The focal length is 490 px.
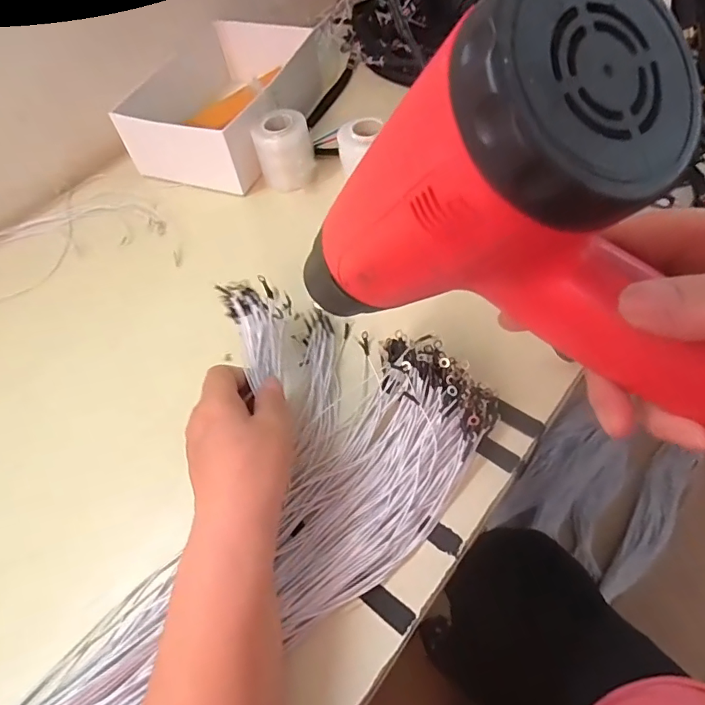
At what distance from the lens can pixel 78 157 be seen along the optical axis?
0.634 m

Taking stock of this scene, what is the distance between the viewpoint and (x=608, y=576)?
96.2 cm

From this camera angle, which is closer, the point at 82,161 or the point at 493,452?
the point at 493,452

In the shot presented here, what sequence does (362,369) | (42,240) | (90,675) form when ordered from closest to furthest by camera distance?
1. (90,675)
2. (362,369)
3. (42,240)

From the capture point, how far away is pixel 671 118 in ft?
0.420

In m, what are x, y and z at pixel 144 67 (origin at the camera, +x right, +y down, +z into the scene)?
(-0.300, -0.411, 0.703)

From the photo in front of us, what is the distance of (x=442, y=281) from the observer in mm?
207

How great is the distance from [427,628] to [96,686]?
0.707m

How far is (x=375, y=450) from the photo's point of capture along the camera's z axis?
354 millimetres

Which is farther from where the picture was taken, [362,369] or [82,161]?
[82,161]

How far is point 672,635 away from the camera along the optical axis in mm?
888

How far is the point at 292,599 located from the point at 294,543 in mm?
36

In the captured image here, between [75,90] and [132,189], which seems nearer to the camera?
[132,189]

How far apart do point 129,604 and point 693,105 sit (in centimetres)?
38.4

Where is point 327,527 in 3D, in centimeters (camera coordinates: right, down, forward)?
(-1.7, 11.7, 32.7)

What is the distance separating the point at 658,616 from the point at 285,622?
3.036 feet

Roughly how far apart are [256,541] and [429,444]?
0.439ft

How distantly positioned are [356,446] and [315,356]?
8.4cm

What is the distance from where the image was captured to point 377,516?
326 millimetres

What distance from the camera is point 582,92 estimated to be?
0.392 feet

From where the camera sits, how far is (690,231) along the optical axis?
0.181 m

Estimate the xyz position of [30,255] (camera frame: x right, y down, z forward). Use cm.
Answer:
(-33.6, -10.1, 51.0)

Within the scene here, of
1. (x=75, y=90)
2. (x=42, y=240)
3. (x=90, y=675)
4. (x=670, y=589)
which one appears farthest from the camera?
(x=670, y=589)
